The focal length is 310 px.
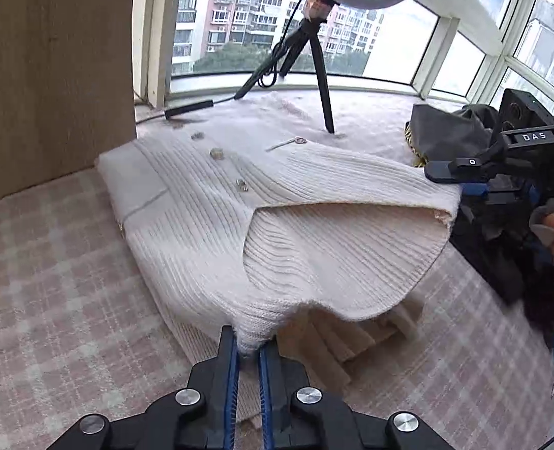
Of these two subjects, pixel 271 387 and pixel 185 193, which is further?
pixel 185 193

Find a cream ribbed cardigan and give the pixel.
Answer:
(269, 218)

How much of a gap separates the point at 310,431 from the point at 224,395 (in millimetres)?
27

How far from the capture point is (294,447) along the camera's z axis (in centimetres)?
6.1

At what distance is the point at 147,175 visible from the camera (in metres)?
0.254

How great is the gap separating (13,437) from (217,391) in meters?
0.166

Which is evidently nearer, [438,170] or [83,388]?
[83,388]

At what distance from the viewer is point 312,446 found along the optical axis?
0.197 feet

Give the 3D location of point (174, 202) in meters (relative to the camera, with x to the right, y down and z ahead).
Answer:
(-0.081, -0.019, 0.236)

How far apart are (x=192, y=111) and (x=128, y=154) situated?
0.635 ft

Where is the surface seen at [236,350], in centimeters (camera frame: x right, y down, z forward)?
(-1.4, 4.4, 10.2)

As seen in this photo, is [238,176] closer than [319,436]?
No

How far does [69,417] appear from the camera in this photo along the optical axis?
129 mm

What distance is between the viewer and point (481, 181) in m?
0.233

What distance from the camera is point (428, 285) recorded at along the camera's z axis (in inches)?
12.16

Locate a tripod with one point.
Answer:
[319,61]

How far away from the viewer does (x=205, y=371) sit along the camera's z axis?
0.088 meters

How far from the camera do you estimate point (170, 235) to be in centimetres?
21.4
